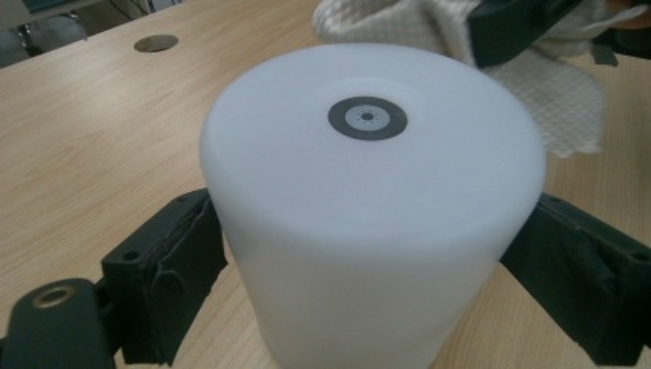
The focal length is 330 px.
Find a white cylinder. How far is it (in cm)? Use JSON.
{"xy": [373, 152], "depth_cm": 6.3}
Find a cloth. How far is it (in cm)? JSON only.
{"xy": [559, 91], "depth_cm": 13.1}
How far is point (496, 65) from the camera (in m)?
0.122
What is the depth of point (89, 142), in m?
0.263
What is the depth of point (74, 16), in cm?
164.6
